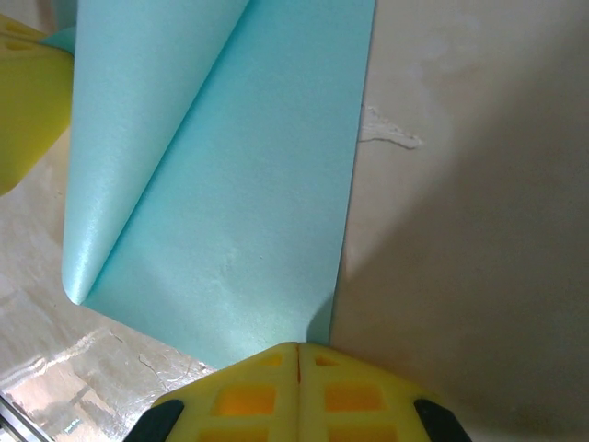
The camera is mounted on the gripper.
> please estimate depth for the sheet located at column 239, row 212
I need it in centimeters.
About 9.1 cm
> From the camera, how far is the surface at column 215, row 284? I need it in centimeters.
About 10.3 cm
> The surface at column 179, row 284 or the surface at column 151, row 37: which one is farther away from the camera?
The surface at column 179, row 284
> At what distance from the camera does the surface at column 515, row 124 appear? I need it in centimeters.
About 5.5 cm
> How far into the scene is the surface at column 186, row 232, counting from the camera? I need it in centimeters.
About 10.3 cm
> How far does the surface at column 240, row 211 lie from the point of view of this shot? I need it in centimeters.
About 9.0 cm
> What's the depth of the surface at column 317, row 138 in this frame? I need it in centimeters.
About 7.4 cm
